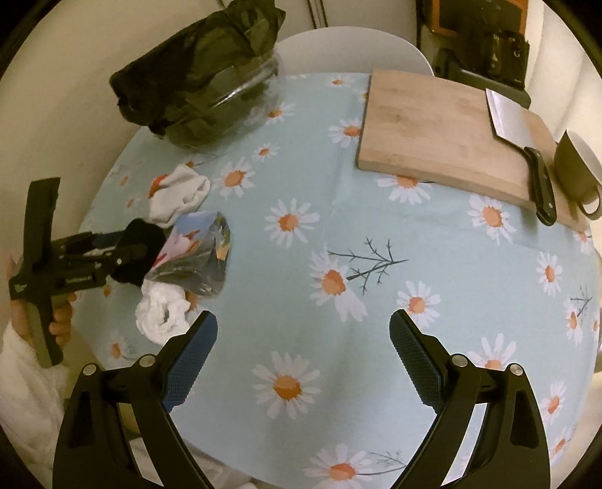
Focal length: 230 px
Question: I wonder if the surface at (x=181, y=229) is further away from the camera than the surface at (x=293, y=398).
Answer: Yes

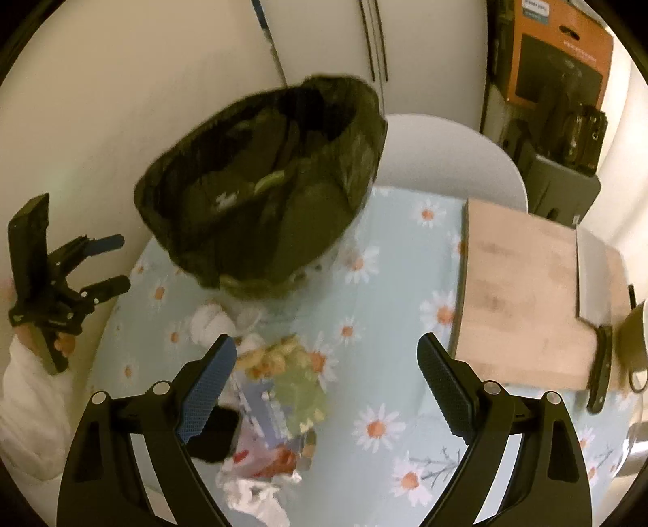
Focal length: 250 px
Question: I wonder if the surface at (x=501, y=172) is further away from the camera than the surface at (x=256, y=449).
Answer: Yes

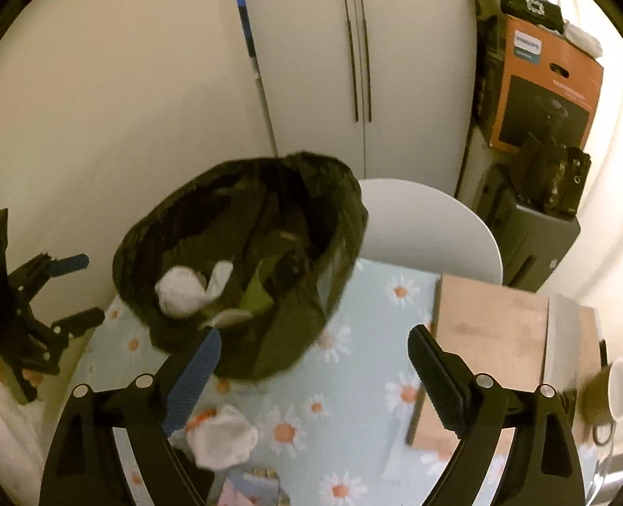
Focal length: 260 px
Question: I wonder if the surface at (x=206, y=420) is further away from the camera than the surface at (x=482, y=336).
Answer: No

